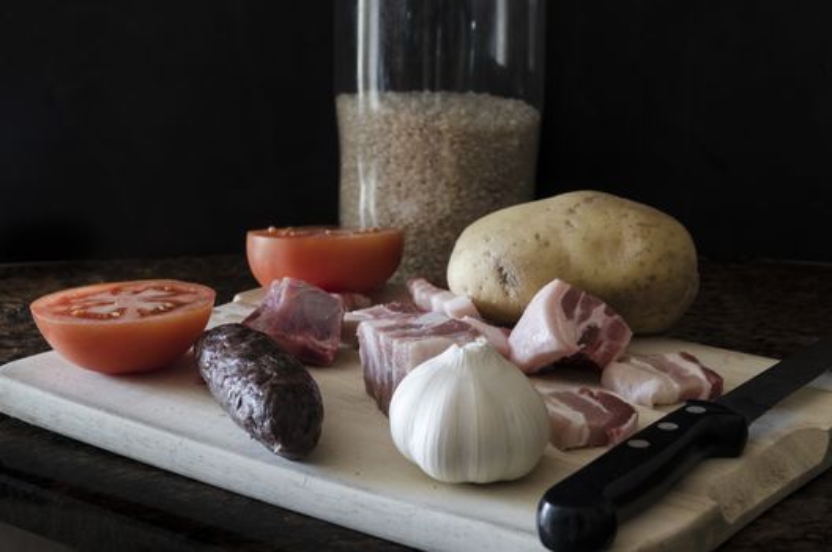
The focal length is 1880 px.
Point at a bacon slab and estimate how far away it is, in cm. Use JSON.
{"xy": [404, 347], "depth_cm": 73.0}
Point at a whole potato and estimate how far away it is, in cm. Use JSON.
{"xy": [577, 257], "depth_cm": 84.9}
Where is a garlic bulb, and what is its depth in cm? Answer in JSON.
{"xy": [470, 417], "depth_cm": 65.3}
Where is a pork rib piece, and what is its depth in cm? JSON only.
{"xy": [661, 379], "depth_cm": 75.4}
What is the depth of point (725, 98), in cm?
109.7
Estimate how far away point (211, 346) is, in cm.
73.9
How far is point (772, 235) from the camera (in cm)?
110.5
